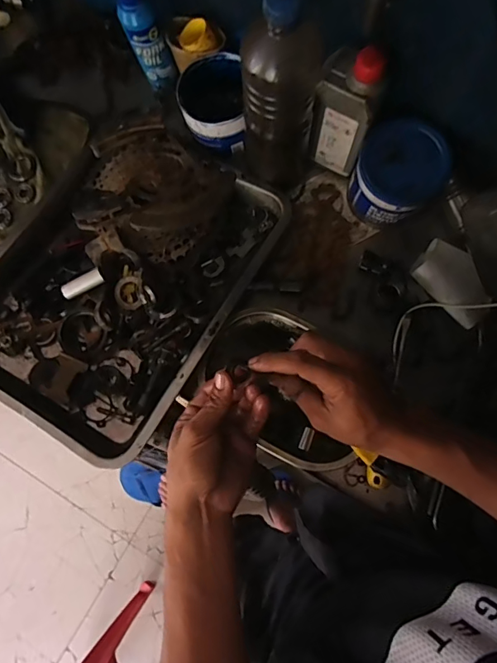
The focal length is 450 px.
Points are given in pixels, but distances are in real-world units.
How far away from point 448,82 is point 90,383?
0.52m

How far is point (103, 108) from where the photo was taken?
2.158ft

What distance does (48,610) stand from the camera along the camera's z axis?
4.263 feet

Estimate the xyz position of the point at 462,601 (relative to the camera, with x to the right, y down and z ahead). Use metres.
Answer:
(0.149, 0.188, 0.310)

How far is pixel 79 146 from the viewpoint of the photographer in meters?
0.65

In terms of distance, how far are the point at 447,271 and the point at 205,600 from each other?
1.469 ft

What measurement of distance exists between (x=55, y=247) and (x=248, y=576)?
0.54 meters

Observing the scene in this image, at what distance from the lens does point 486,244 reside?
521 mm

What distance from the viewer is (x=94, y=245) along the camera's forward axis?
1.825 ft

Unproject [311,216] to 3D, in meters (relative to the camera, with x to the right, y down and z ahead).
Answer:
(0.086, -0.156, 0.606)

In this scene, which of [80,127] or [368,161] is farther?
[80,127]

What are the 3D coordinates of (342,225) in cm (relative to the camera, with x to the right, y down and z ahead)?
(12.7, -14.3, 60.5)

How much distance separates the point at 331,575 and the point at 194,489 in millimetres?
184

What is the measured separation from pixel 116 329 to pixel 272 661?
38.0 centimetres

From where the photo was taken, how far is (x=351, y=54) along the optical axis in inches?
18.41

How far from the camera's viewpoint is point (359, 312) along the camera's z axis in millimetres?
573

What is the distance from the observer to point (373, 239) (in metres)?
0.60

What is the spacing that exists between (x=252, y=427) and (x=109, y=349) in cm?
23.4

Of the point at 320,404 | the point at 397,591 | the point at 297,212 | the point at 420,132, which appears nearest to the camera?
the point at 397,591

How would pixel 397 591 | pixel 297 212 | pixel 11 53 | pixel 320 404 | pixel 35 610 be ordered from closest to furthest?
pixel 397 591
pixel 320 404
pixel 297 212
pixel 11 53
pixel 35 610

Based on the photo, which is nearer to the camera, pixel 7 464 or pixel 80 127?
pixel 80 127

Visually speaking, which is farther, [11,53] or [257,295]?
[11,53]

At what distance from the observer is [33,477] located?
1.38 meters
